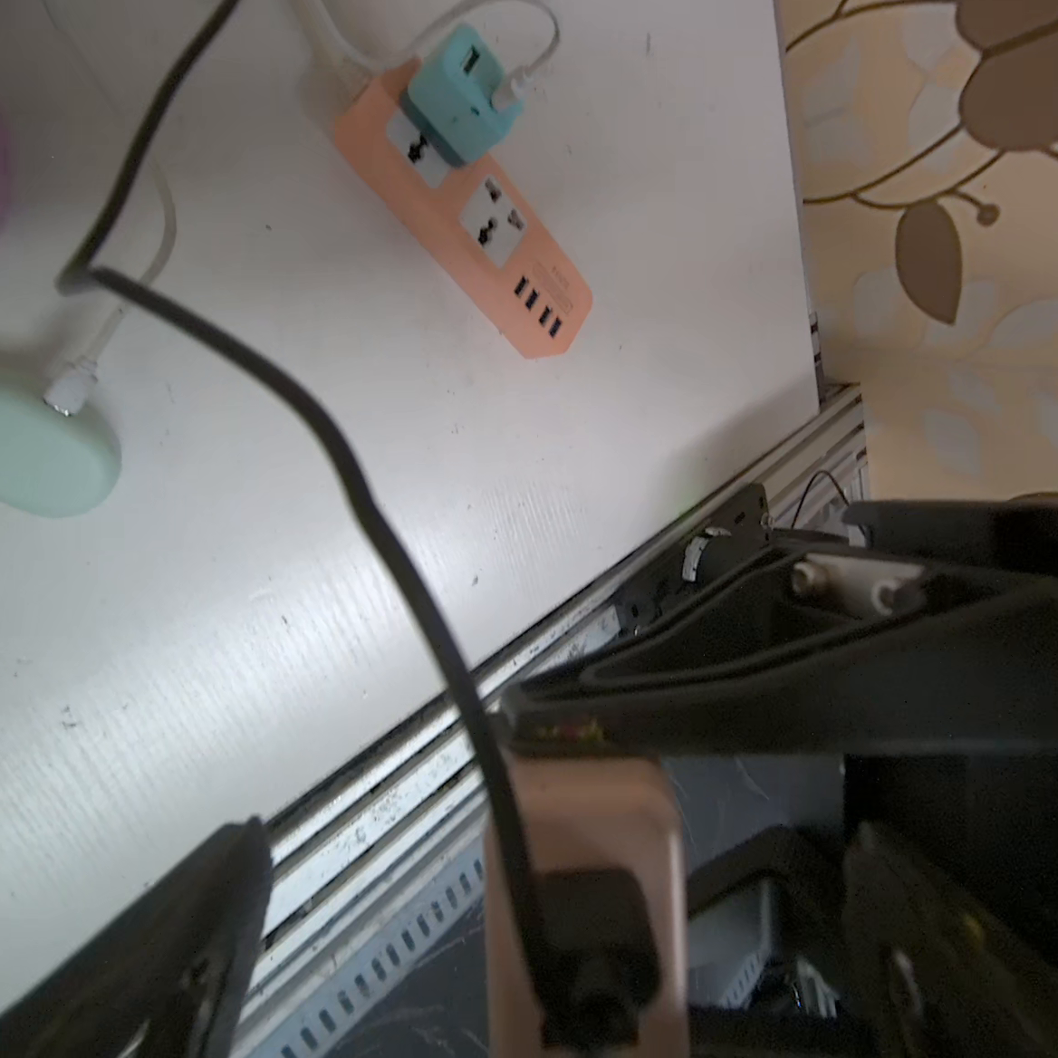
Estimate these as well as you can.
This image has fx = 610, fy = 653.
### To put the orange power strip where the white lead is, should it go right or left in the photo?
Left.

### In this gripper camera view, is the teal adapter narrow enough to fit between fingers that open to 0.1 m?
Yep.

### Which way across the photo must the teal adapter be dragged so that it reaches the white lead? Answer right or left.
Left.

